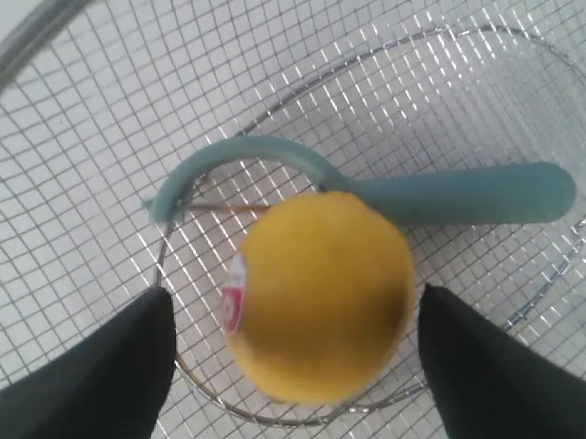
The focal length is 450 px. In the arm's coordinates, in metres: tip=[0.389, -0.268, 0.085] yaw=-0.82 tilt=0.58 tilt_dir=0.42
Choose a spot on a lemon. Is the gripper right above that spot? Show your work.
Lemon: at (314, 354)
Spot straight below the gripper: (298, 319)
Error right in the picture ≈ 0.002 m
Error up in the picture ≈ -0.008 m
Picture right, in the arm's axes = (cos(yaw), sin(yaw)) = (cos(-0.82), sin(-0.82)) = (0.682, -0.731)
Picture up, in the arm's axes = (-sin(yaw), cos(yaw)) = (0.731, 0.682)
Move = error right · picture right + error up · picture up = 0.002 · (0.682, -0.731) + (-0.008) · (0.731, 0.682) = (-0.004, -0.007) m
Target = tip + move = (0.389, -0.268) + (-0.004, -0.007) = (0.385, -0.275) m
Length of the move = √((-0.004)² + (-0.007)²) = 0.008 m
Lined up (within 0.02 m)? 0.008 < 0.02, so yes
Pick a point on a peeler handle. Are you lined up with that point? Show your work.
Peeler handle: at (527, 192)
Spot straight below the gripper: (298, 319)
Error right in the picture ≈ 0.099 m
Error up in the picture ≈ 0.044 m
Picture right, in the arm's axes = (cos(yaw), sin(yaw)) = (cos(-0.82), sin(-0.82)) = (0.682, -0.731)
Picture up, in the arm's axes = (-sin(yaw), cos(yaw)) = (0.731, 0.682)
Move = error right · picture right + error up · picture up = 0.099 · (0.682, -0.731) + 0.044 · (0.731, 0.682) = (0.100, -0.042) m
Target = tip + move = (0.389, -0.268) + (0.100, -0.042) = (0.489, -0.310) m
Length of the move = √(0.100² + (-0.042)²) = 0.108 m
Lined up (within 0.02 m)? 0.108 ≥ 0.02, so no
